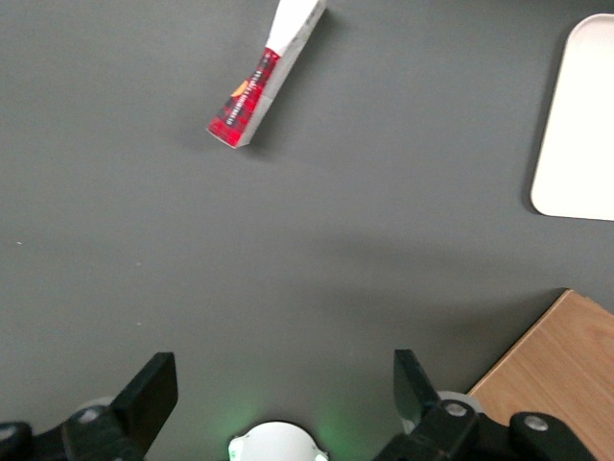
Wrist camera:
1. Who's farther from the camera here, the point at x=325, y=27 or the point at x=233, y=291?
point at x=233, y=291
2. Compute the depth of the point at x=176, y=416 in camera coordinates. (in millimetres) Number only.
690
3. Give me the depth of the point at x=249, y=275. (in millimetres) Number only.
606
4. What's the distance from my viewpoint to the point at x=537, y=66? (in millimetres) Number only.
506
